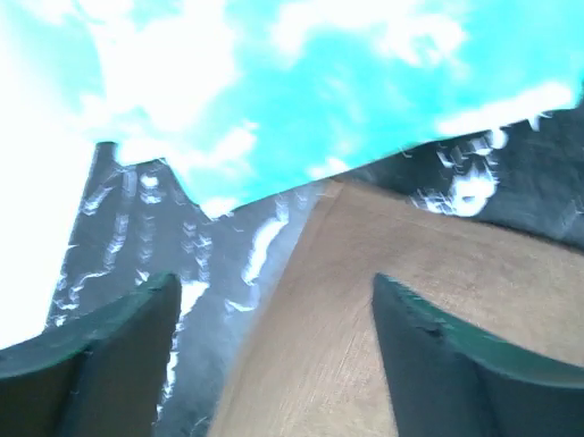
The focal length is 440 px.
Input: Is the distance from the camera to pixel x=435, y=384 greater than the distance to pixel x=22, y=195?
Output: No
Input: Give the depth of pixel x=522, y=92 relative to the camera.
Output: About 21.1 centimeters
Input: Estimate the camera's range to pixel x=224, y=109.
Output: About 25.9 centimeters
